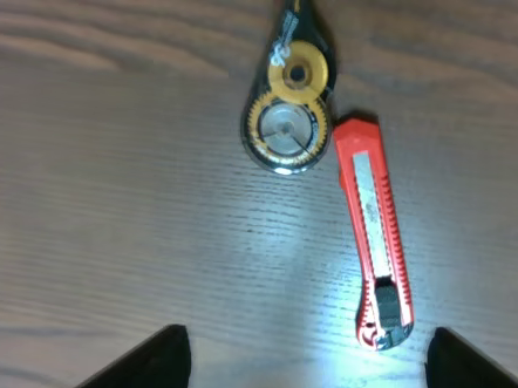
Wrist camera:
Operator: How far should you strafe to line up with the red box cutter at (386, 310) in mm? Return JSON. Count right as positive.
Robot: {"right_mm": 48}
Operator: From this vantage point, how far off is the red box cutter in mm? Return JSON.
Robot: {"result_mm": 226}
